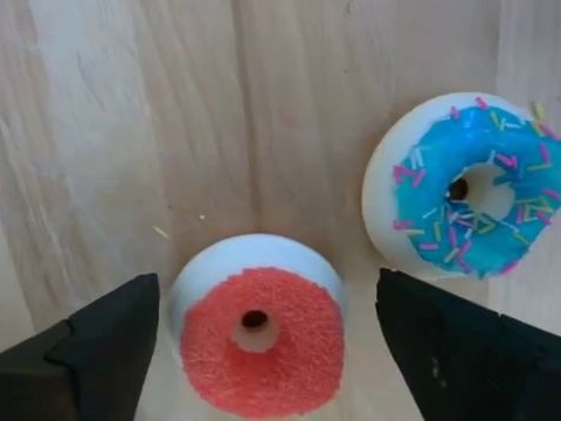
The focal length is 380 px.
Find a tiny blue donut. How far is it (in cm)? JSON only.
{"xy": [485, 176], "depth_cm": 9.1}
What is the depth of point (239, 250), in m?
0.091
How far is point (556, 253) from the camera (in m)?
0.112
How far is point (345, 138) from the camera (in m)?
0.099
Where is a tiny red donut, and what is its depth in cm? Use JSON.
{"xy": [275, 384], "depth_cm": 9.0}
